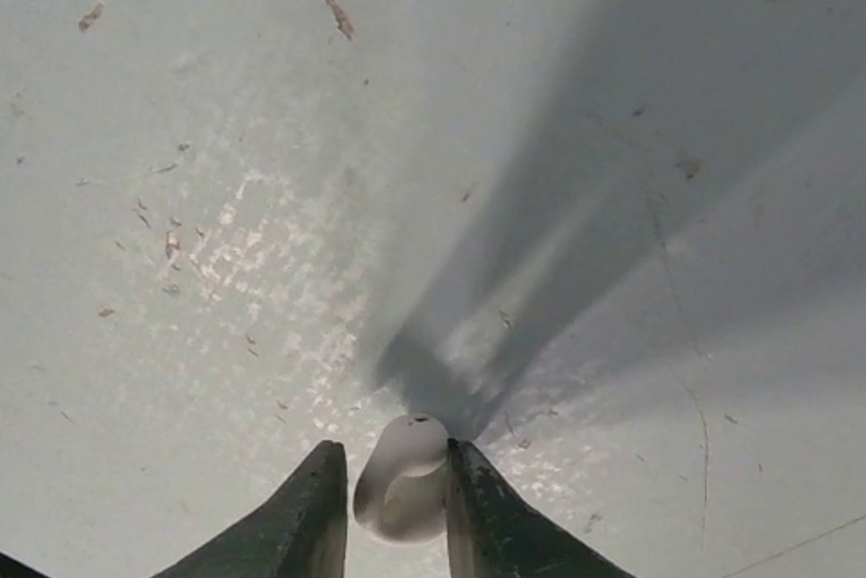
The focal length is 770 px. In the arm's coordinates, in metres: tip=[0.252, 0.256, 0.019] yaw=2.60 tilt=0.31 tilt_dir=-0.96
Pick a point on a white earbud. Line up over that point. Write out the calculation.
White earbud: pixel (399, 487)
Spot straight below the gripper: (395, 454)
Gap right in the picture: about 0.001 m
Gap up in the picture: about -0.008 m
Picture right, in the arm's axes = (cos(yaw), sin(yaw)) = (cos(2.60), sin(2.60)) = (-0.857, 0.516)
Picture up, in the arm's axes = (-sin(yaw), cos(yaw)) = (-0.516, -0.857)
Move = gap right * picture right + gap up * picture up = 0.001 * (-0.857, 0.516) + (-0.008) * (-0.516, -0.857) = (0.003, 0.007) m
Goal = tip + move = (0.252, 0.256) + (0.003, 0.007) = (0.255, 0.263) m
Distance to move = sqrt(0.003^2 + 0.007^2) = 0.008 m
Already lined up (within 0.02 m)? 0.008 < 0.02, so yes
